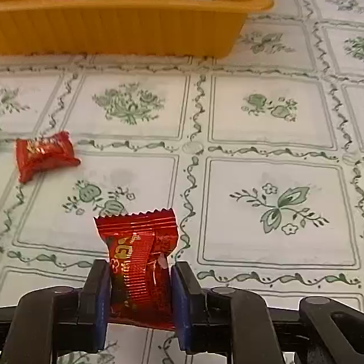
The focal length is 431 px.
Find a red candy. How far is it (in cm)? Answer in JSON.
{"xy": [139, 264], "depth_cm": 13.5}
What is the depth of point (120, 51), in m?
0.345
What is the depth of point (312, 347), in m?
0.075
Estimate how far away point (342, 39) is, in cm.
34.4
